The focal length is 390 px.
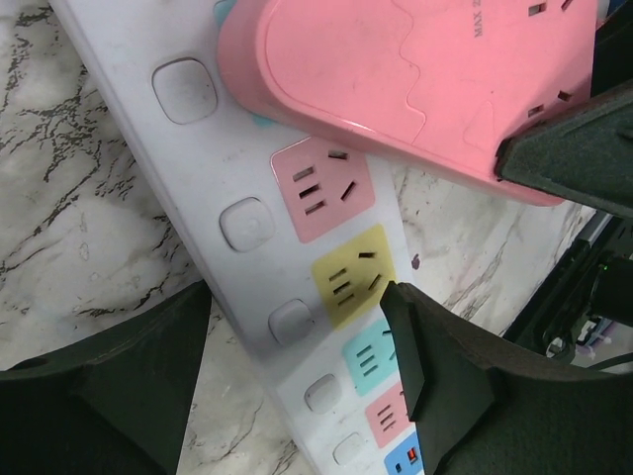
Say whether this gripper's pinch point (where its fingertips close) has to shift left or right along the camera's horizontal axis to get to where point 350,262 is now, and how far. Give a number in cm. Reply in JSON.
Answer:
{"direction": "right", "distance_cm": 1.8}

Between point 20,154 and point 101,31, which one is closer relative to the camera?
point 101,31

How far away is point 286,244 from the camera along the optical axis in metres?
0.131

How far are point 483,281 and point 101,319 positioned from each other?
24.1 centimetres

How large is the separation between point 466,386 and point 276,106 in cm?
7.4

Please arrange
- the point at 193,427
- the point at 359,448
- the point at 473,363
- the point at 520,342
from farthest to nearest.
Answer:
1. the point at 520,342
2. the point at 359,448
3. the point at 193,427
4. the point at 473,363

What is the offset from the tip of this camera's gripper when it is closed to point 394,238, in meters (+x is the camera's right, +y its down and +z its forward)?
(0.036, -0.020, 0.006)

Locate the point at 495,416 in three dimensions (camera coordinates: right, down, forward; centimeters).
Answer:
(3.1, 3.0, 6.7)

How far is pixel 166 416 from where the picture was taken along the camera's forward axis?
105 millimetres

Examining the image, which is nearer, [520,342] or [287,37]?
[287,37]

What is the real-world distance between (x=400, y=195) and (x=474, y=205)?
7.0 centimetres

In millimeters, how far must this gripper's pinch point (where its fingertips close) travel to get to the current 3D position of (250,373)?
56

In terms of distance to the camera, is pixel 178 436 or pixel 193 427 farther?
pixel 193 427

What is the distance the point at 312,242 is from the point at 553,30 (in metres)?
0.100

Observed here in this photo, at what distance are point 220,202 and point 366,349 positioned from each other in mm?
93

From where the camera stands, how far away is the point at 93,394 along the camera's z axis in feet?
0.229

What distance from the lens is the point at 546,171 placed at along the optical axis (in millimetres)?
122

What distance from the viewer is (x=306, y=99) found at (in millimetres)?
88

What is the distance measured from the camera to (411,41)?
9.6 centimetres

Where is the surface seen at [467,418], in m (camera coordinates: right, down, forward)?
(0.030, 0.036, 0.079)

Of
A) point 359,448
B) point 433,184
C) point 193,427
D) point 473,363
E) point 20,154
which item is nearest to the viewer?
point 473,363

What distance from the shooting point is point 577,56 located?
0.409ft

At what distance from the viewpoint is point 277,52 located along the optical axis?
0.269 feet

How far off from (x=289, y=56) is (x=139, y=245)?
86 mm

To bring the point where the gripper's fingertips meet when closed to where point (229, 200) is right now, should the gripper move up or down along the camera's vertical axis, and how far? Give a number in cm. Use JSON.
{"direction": "up", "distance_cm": 3.1}

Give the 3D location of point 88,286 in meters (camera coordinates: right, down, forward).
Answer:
(-0.077, 0.015, 0.128)

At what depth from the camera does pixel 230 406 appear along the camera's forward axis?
17.5 cm
